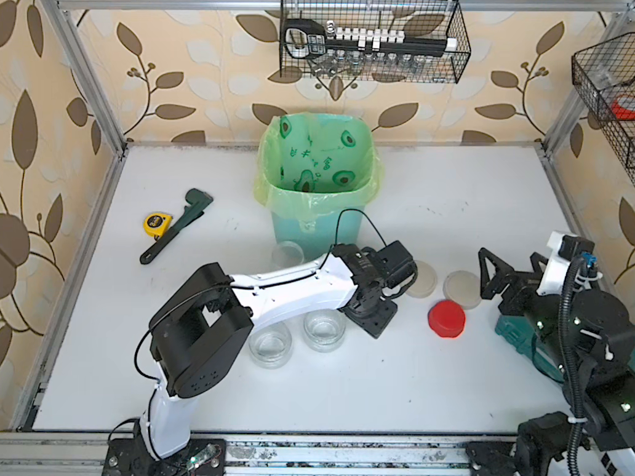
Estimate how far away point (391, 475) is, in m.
0.742
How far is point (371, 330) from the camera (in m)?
0.762
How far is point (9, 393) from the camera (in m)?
0.836
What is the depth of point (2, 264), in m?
0.824
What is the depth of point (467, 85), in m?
1.119
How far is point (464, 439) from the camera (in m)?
0.787
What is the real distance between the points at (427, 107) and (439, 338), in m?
0.576
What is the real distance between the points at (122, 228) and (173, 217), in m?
0.123
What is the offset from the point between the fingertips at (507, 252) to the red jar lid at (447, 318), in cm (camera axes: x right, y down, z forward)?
-4.2, 15.5, 17.6
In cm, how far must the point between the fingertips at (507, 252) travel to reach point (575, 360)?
20.1
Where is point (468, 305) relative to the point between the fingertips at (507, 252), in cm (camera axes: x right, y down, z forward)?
0.7, 13.5, 19.2
